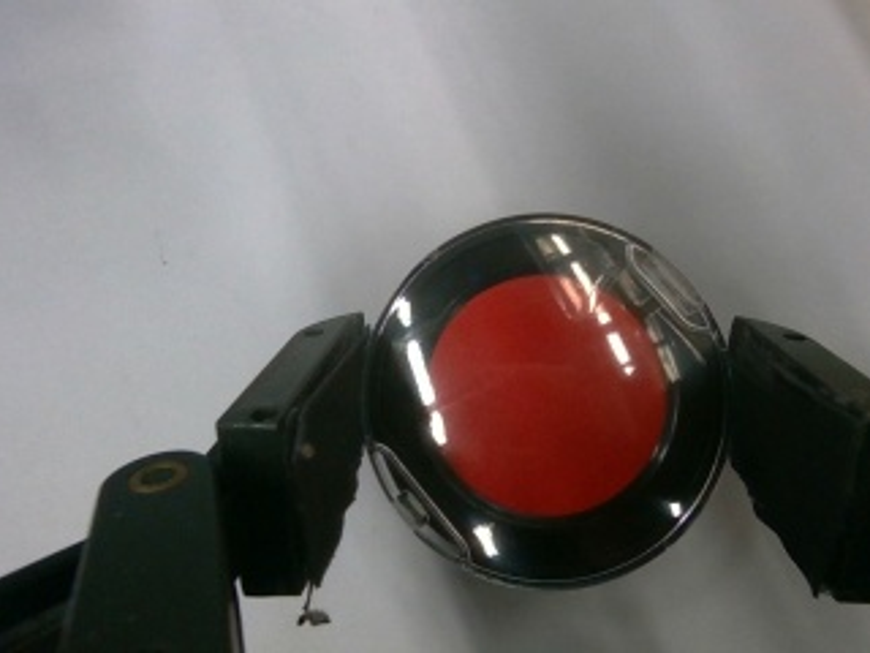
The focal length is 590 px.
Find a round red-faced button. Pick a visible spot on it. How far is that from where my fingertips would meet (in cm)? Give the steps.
Where the fingertips would meet: at (532, 360), depth: about 11.2 cm
Round red-faced button: at (547, 409), depth: about 8.2 cm
Ahead = object depth - fingertip depth = 8.2 - 11.2 = -3.0 cm
Right of the fingertips: about 0.0 cm
Down from the fingertips: about 0.5 cm
Distance = sqrt(ahead^2 + right^2 + down^2) = sqrt((-3.0)^2 + 0.0^2 + 0.5^2) = 3.0 cm
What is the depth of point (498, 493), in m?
0.080
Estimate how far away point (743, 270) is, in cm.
13.8
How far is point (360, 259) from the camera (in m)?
0.136
